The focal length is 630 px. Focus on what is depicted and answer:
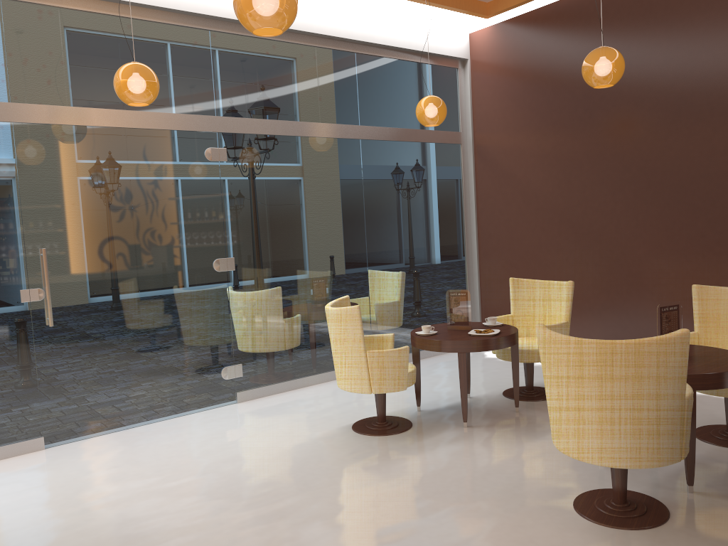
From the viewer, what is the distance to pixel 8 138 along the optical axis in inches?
184

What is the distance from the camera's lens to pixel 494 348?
479cm

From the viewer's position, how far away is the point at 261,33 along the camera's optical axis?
118 inches

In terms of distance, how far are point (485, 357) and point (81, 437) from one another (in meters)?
4.26

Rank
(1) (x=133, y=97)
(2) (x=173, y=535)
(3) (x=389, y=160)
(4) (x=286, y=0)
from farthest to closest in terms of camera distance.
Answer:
(3) (x=389, y=160)
(1) (x=133, y=97)
(2) (x=173, y=535)
(4) (x=286, y=0)

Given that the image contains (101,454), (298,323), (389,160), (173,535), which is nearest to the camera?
(173,535)

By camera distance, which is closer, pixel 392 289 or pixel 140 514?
pixel 140 514

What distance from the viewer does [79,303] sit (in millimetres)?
5011

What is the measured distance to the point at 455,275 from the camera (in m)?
7.64

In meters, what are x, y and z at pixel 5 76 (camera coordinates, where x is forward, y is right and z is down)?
(4.66, -2.65, -1.45)

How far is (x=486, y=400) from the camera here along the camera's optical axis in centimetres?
551

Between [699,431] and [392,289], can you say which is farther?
[392,289]

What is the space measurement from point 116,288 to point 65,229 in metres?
0.62

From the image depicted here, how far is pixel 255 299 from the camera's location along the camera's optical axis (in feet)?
19.6

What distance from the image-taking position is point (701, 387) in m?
3.44

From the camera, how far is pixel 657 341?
9.52 feet

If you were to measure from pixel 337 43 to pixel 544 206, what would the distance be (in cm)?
282

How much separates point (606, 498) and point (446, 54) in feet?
17.8

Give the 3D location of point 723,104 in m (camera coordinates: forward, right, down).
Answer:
(5.28, 3.01, -1.41)

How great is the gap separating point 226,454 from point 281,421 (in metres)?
0.78

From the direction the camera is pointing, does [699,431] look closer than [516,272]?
Yes

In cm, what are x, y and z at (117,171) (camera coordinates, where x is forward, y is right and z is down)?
(517, -202, -83)

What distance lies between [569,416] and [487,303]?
180 inches
